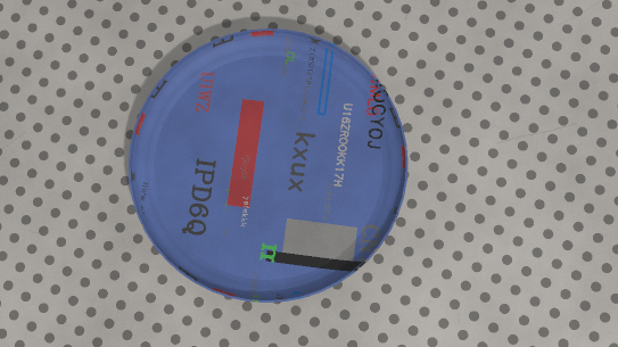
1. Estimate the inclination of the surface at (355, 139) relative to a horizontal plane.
0 degrees
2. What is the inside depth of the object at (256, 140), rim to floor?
8 millimeters
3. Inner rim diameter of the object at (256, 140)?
142 millimeters
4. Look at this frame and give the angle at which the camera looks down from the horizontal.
79 degrees
